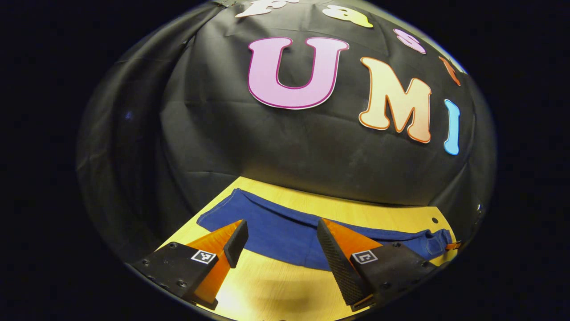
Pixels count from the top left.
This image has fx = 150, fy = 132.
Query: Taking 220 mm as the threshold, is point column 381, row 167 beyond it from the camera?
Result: Yes
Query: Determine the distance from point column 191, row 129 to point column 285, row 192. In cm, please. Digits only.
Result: 52
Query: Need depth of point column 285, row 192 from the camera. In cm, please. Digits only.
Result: 55
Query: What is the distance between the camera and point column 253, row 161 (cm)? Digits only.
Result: 54
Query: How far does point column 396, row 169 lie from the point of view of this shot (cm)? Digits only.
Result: 40
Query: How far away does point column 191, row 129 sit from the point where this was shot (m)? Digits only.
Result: 0.52
